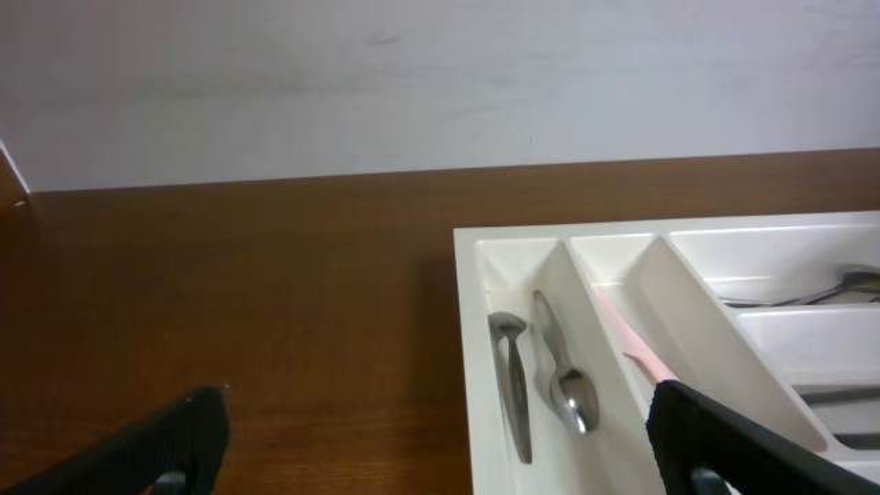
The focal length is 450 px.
> Report the distance the handle located at (517, 373) lies ahead of the fingertips along the gripper's heading. Answer in a sentence.
The handle located at (517, 373) is 16.8 cm ahead.
> Is the gripper currently to the right of the spoon located at (572, 391), so that it must move left? True or false?
False.
> Compute the lateral displacement of the handle located at (517, 373) from the center of the fingertips. Tell me briefly.
Around 5.3 cm to the right.
> What's the distance to the spoon located at (572, 391) from the camera position? Tell me briefly.
Depth: 28.5 cm.
